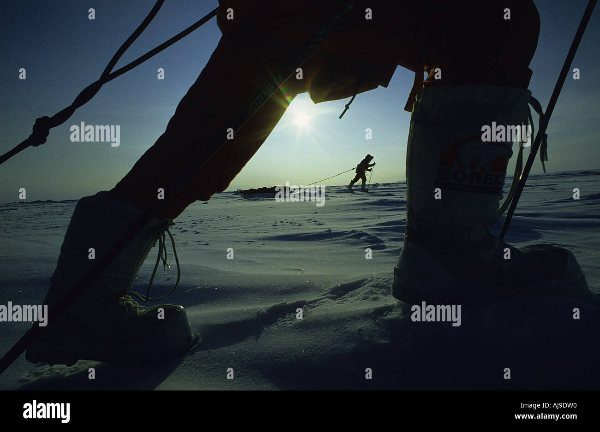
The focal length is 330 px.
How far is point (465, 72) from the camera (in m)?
0.530
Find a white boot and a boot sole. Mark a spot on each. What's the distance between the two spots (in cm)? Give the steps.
White boot: at (469, 205), depth ≈ 55.8 cm
Boot sole: at (478, 292), depth ≈ 57.0 cm
Offset across the image ≈ 15.2 cm
Depth offset = 57.0 - 55.8 = 1.2 cm
Total distance = sqrt(offset across the image^2 + depth offset^2) = sqrt(15.2^2 + 1.2^2) = 15.2 cm
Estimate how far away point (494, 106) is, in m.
0.531
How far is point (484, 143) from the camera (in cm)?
54.3
